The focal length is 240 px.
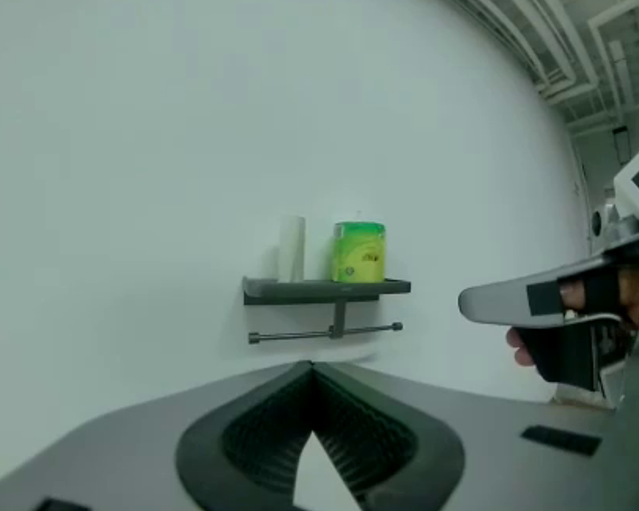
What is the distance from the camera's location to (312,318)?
17.33 inches

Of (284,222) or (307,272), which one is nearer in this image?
(284,222)

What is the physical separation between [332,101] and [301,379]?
54.5 cm

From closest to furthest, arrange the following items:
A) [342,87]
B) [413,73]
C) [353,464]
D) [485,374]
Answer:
[353,464] → [342,87] → [413,73] → [485,374]

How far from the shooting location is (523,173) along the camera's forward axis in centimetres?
84.9

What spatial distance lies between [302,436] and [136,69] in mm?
595

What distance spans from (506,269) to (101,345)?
3.678 ft

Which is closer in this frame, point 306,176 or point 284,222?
point 284,222

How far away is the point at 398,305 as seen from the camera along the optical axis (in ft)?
1.725

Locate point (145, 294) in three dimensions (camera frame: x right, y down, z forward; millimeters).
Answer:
(-279, 65, 327)

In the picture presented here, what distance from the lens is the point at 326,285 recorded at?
0.348 m

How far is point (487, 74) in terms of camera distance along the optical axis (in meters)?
0.804

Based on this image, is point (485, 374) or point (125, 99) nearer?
point (125, 99)

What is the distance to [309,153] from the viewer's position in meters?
0.444

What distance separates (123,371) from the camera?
0.303 meters

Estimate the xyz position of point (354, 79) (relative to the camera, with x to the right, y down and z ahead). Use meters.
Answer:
(0.089, -0.430, 0.497)

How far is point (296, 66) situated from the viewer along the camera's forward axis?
43.8 cm

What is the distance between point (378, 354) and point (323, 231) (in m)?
0.298

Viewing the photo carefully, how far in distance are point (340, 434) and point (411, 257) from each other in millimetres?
508

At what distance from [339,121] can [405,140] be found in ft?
0.620

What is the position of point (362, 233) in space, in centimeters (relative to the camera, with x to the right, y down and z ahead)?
(7.2, -3.7, 38.9)

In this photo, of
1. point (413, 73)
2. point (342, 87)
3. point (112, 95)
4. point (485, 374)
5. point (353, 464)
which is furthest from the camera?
point (485, 374)

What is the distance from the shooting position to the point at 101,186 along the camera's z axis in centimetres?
29.7
